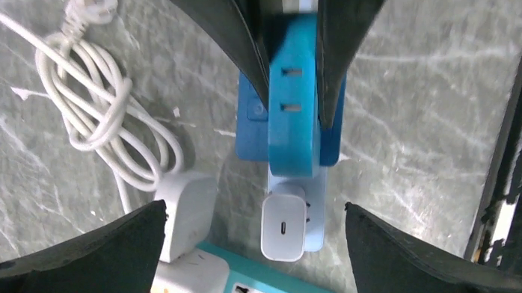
From the tips of the fingers, how far is it to the white plug at (x=186, y=190)? Reply in plain English.

7.0 cm in a straight line.

